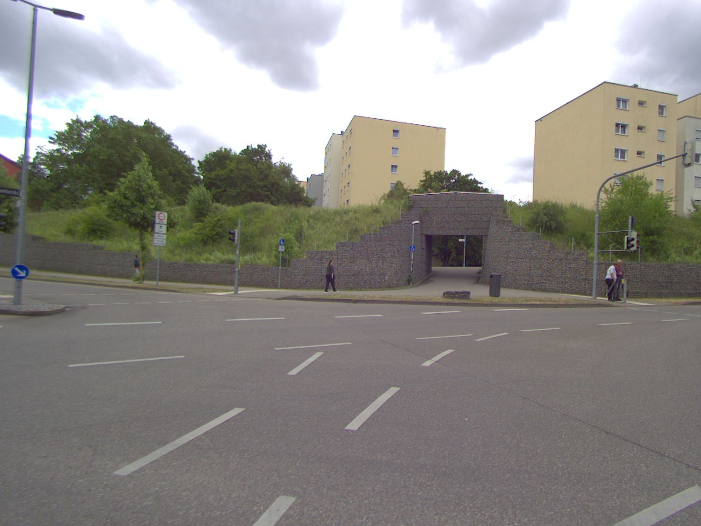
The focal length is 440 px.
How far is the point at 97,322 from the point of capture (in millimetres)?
10122

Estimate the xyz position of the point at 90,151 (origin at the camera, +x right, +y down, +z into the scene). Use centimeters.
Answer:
(-3165, -1308, 5632)

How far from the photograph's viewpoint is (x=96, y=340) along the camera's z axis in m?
8.07

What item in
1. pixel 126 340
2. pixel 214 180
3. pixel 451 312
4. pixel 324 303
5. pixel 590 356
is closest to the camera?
pixel 590 356

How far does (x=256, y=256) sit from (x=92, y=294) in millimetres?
13853

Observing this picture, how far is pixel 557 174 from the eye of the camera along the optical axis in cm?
5200

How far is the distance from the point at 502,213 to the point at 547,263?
6.59 metres

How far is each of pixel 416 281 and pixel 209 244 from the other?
16.4 m

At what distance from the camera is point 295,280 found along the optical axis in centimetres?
2684

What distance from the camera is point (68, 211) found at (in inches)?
1815

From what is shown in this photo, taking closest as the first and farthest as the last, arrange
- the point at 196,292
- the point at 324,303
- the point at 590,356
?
the point at 590,356
the point at 324,303
the point at 196,292

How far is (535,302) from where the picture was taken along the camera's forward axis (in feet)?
54.0

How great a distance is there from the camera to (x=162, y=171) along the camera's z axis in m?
63.1

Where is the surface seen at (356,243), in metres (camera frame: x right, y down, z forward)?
(0.38, -1.12, 26.89)

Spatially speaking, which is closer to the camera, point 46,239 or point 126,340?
point 126,340

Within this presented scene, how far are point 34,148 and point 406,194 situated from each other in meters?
57.6

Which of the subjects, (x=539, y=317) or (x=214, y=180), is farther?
(x=214, y=180)

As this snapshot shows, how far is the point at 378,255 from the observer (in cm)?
2726

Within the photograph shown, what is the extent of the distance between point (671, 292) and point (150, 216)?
26.5 metres

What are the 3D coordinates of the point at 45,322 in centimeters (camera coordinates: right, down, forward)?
(-658, 124, 998)

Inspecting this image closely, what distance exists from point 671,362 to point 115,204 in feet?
81.2

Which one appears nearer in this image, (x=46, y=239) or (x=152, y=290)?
(x=152, y=290)

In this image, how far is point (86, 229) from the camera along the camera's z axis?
3988cm
